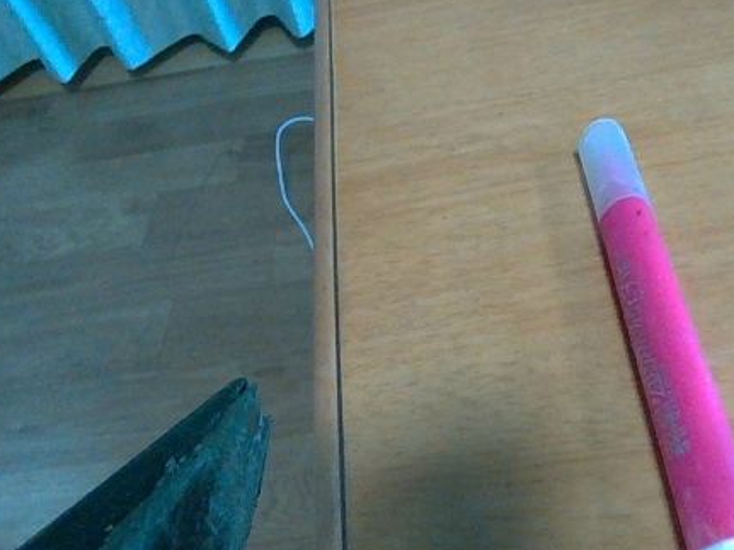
To center the pink marker near column 729, row 547 on the tool axis, the gripper moves 4.1cm right and 4.0cm down.
The depth at the pink marker near column 729, row 547 is 12.8cm.
